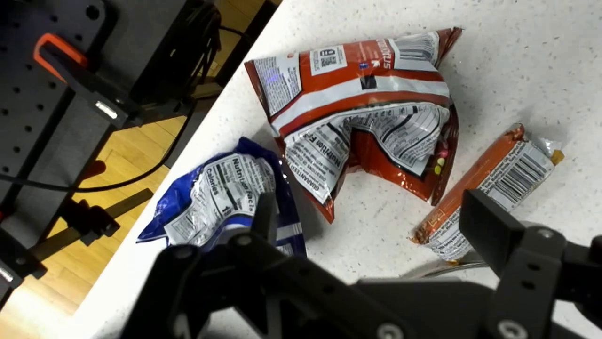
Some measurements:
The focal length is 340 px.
[INFO] depth at the lid at 456,268 (mm): 293
[INFO] measured depth of point 265,84 (mm): 263
[INFO] distance from camera to the blue bag at 225,193 (mm): 248
[INFO] depth of point 547,266 (mm): 93
[INFO] point 193,155 depth value (mm): 289
[INFO] point 384,34-point 207,96 closer to camera: point 384,34
[INFO] greater camera distance (point 392,154, point 528,197): point 528,197
